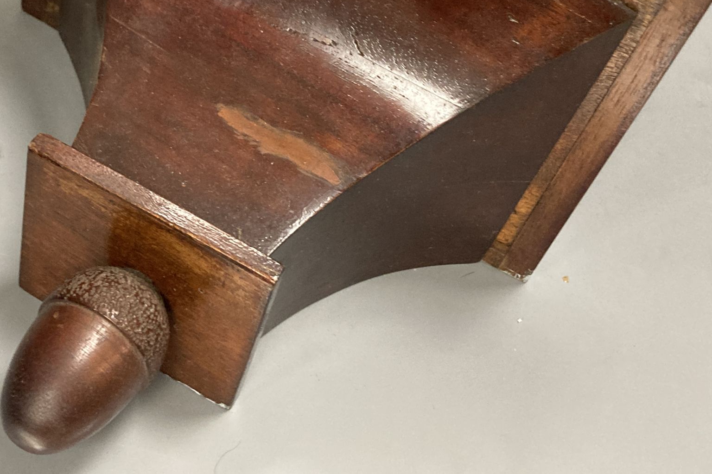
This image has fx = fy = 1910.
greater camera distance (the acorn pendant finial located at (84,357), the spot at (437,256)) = spot at (437,256)
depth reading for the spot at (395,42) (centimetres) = 53.1
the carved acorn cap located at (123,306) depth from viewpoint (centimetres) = 50.1
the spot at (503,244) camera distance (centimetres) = 58.4
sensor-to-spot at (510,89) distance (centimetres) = 52.4
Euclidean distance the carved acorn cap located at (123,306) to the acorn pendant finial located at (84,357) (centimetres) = 1.8
